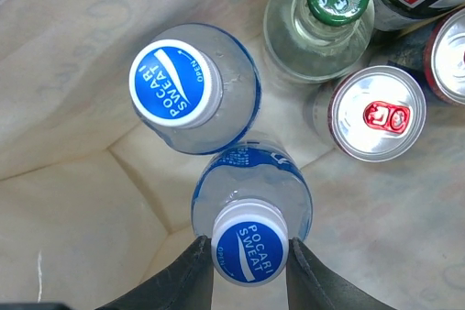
Camera view: the silver can located at 369,114 left or right of the gripper?

It's right for the silver can located at 369,114.

For the green-capped bottle located at 320,16, what's the left/right correction for the gripper? A rough figure will do.

Around 31 millimetres to the right.

